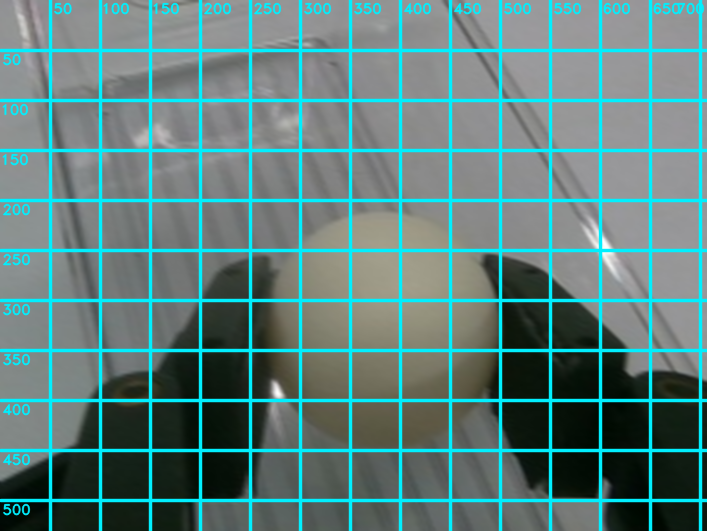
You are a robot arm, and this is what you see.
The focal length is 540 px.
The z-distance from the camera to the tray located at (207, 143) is 19.4cm.
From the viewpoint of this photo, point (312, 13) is 22.6cm away.
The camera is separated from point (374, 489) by 15.5cm.
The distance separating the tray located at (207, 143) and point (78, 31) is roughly 7.5cm.
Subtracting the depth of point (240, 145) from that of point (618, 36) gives 4.5cm.
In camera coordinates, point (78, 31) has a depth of 20.7cm.
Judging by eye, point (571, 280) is 19.0cm from the camera.
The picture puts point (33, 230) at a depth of 17.4cm.
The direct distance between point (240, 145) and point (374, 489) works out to 12.5cm.
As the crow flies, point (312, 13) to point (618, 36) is 13.4cm.
